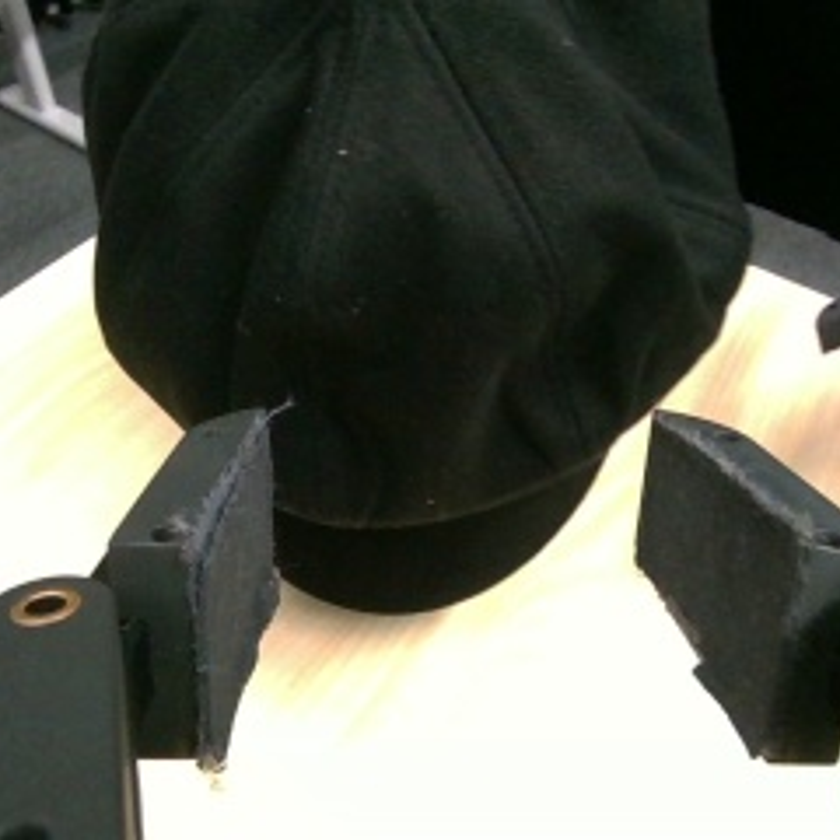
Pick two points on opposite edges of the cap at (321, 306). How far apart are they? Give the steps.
True size ≈ 19.6 cm
Edge pixels: (96, 306), (726, 306)
Apparent size = 726 − 96 = 630 px
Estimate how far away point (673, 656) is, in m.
0.338
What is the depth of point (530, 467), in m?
0.233
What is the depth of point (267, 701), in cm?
31.6
